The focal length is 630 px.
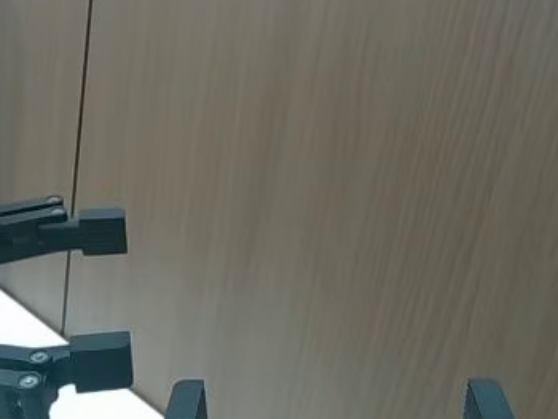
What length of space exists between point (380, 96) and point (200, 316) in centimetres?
25.1

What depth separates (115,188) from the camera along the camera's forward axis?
0.612 meters

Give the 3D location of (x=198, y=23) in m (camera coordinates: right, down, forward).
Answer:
(-0.064, -0.149, 0.520)

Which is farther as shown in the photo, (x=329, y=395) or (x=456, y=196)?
(x=329, y=395)

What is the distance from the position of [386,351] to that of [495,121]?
16.5 cm

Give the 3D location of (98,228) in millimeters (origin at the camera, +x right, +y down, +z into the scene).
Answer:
(-73, 8, 256)

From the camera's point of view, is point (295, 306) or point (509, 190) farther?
point (295, 306)

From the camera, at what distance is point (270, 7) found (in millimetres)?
467

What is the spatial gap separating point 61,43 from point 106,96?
0.094 meters

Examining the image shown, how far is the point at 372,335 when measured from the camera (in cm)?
42.4

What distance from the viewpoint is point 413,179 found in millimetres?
396

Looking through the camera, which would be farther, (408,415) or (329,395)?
(329,395)

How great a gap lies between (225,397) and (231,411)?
0.53 inches

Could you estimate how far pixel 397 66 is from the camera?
0.400 meters

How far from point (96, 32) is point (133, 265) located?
22.4 centimetres

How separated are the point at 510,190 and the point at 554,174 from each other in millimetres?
25

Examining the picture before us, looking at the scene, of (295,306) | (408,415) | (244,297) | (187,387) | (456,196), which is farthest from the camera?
(244,297)

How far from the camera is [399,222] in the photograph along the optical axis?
1.328ft

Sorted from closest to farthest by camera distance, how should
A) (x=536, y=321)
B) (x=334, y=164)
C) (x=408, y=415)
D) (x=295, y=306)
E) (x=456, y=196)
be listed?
(x=536, y=321) < (x=456, y=196) < (x=408, y=415) < (x=334, y=164) < (x=295, y=306)

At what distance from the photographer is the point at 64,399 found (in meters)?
0.586

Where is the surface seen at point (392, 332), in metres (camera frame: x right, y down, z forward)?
(0.076, 0.082, 0.412)

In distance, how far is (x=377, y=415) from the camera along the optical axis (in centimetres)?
42.5

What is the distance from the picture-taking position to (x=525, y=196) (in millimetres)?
349
